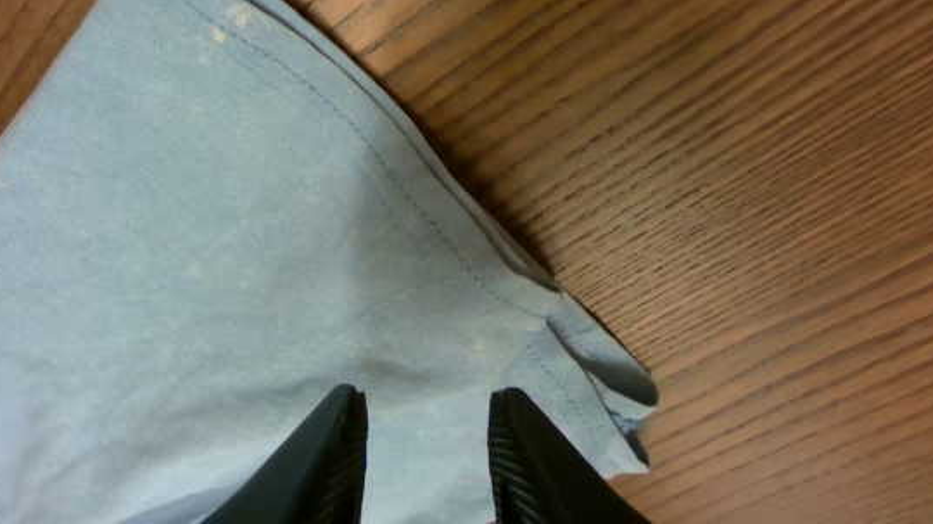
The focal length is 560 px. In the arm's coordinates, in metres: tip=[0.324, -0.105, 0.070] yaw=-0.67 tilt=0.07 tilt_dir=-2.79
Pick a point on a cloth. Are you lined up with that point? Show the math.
Cloth: pixel (213, 248)
Going straight down, the gripper lands at: (436, 204)
Error right in the picture: about -0.070 m
Error up in the picture: about -0.017 m
Picture right, in the arm's axes = (cos(yaw), sin(yaw)) = (cos(-0.67), sin(-0.67)) = (0.784, -0.621)
Picture up, in the arm's axes = (-sin(yaw), cos(yaw)) = (0.621, 0.784)
Move = error right * picture right + error up * picture up = -0.070 * (0.784, -0.621) + (-0.017) * (0.621, 0.784) = (-0.065, 0.030) m
Target = tip + move = (0.324, -0.105) + (-0.065, 0.030) = (0.259, -0.075) m
Length of the move = sqrt((-0.065)^2 + 0.030^2) = 0.072 m
Lined up (within 0.02 m)? 0.072 >= 0.02, so no
